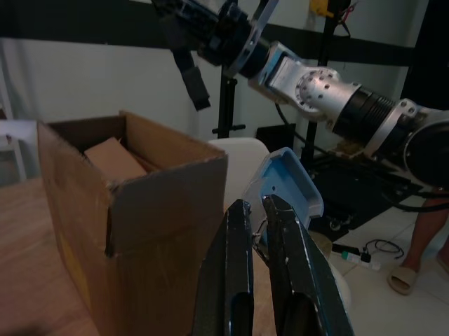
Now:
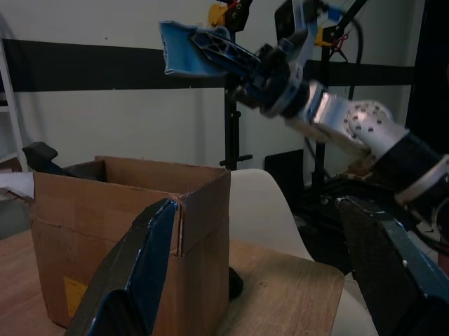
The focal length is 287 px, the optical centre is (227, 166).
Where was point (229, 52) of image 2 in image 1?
moved
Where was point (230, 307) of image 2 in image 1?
hidden
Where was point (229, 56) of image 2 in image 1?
moved
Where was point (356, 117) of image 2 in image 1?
moved
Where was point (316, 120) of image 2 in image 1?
moved
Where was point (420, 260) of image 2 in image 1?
on the gripper
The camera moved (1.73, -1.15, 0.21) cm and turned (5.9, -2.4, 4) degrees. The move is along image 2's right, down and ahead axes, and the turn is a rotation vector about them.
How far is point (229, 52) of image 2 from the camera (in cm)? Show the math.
In image 1: it moved, so can't triangulate
Depth by eye ≈ 26.7 cm
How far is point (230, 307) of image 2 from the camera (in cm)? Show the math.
In image 1: hidden, so can't triangulate
Depth by eye ≈ 40.5 cm
